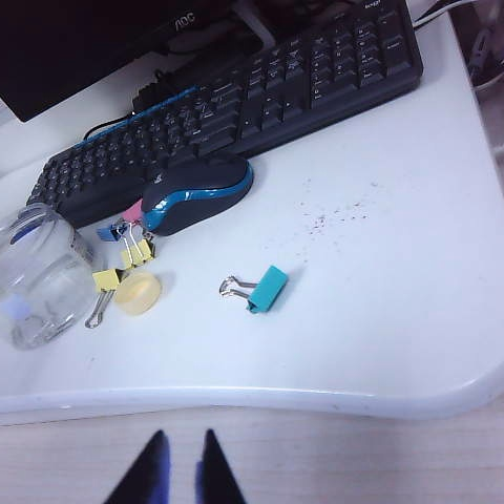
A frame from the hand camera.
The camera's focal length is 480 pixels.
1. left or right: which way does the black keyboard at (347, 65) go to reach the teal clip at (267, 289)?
Left
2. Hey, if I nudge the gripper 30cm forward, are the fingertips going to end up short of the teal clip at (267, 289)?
No
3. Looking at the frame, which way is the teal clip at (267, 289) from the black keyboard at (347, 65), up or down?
Down
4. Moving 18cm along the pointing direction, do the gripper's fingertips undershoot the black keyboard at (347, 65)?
Yes
